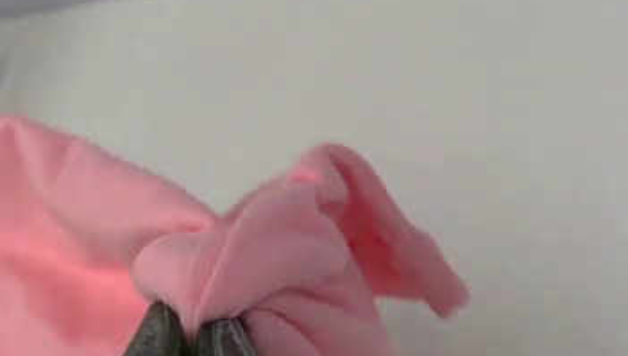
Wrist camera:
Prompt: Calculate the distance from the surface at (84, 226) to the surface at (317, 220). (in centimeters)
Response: Straight line: 7.2 centimeters.

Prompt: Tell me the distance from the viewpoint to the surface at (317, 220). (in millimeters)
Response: Its depth is about 159 millimeters.

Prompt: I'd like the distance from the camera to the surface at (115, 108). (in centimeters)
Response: Roughly 67.3 centimeters.

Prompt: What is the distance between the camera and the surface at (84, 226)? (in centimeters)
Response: It's about 19.8 centimeters away.

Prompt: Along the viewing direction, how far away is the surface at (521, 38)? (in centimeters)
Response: It's roughly 55.8 centimeters from the lens.

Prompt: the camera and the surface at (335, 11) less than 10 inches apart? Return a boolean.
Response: false

